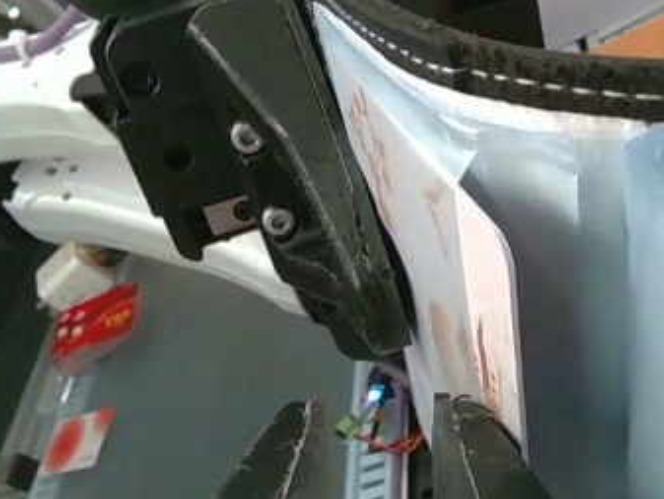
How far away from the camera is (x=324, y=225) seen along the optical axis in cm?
11.3

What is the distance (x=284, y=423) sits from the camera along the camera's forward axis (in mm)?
87

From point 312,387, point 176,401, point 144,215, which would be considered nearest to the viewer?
point 144,215

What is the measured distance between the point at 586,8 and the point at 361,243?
60.9 cm

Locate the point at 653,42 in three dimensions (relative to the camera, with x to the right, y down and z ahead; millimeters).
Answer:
(237, -152, 546)

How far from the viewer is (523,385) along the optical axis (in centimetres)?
7.6

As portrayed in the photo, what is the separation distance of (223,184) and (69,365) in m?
0.672

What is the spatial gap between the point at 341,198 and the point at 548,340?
0.048 metres

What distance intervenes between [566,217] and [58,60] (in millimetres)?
330

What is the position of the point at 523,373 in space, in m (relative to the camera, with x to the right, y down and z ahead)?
(0.018, 0.012, 0.075)

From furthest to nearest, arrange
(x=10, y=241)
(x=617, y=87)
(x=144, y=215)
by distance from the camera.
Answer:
(x=10, y=241)
(x=144, y=215)
(x=617, y=87)

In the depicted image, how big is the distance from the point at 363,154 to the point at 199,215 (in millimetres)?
89

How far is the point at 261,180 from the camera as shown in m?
0.161

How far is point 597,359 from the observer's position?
70mm

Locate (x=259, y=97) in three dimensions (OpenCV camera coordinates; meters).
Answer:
(-0.012, -0.026, 0.130)

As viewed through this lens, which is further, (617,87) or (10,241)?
(10,241)

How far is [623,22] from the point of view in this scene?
2.076 ft

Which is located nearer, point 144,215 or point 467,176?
point 467,176

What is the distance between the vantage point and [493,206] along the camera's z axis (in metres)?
0.070

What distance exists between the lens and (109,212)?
0.441 meters

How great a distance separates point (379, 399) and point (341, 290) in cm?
39.9

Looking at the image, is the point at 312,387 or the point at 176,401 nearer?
the point at 312,387

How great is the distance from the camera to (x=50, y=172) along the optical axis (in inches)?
18.16
